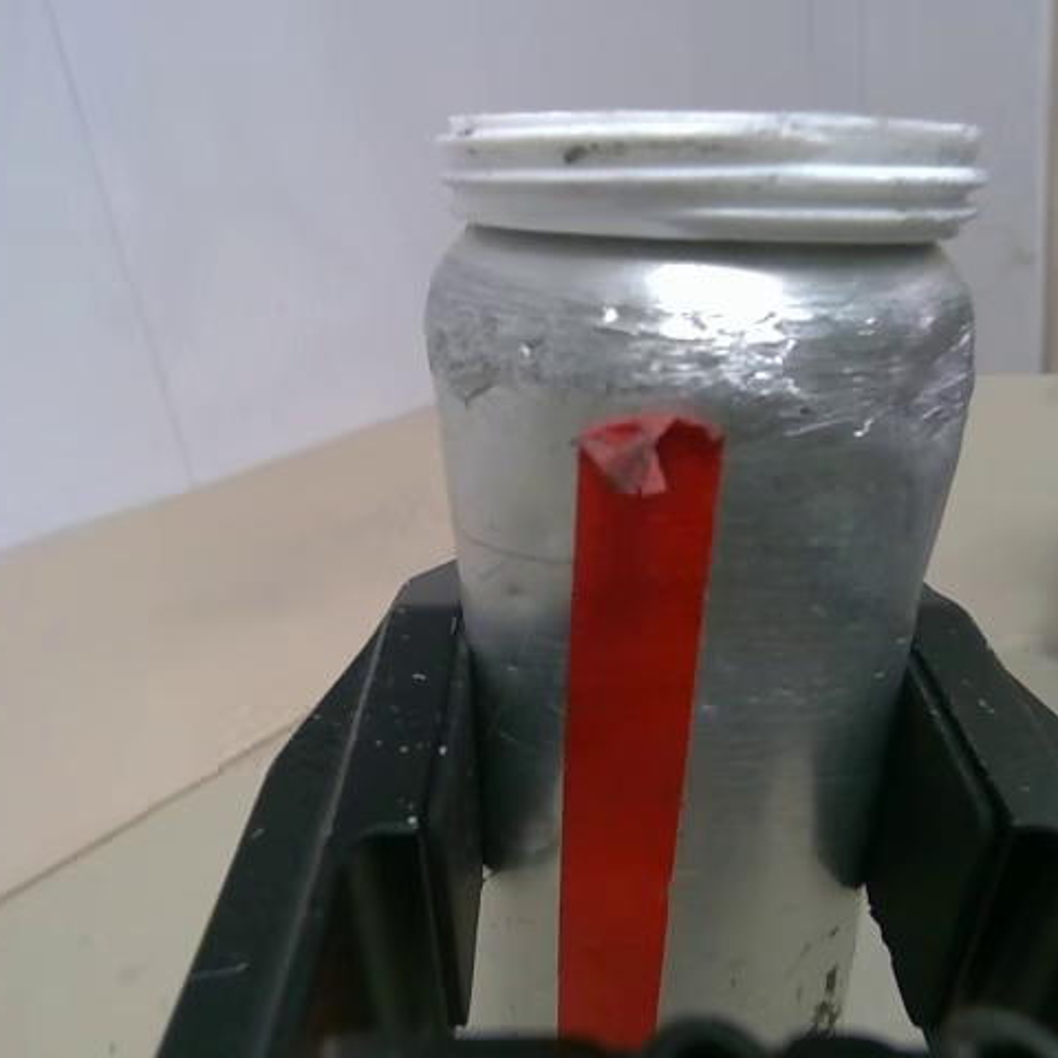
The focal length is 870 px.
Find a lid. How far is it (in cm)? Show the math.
Pixel: (651, 175)
Edges: (443, 172), (981, 179)
Apparent span = sqrt((981 - 443)^2 + (179 - 172)^2) = 538 px
Real span: about 3.8 cm
Depth = focal length * real span / apparent span = 870 * 3.8 / 538 = 6.1 cm
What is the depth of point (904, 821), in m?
0.07
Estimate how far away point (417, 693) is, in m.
0.07
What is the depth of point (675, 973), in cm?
7.4
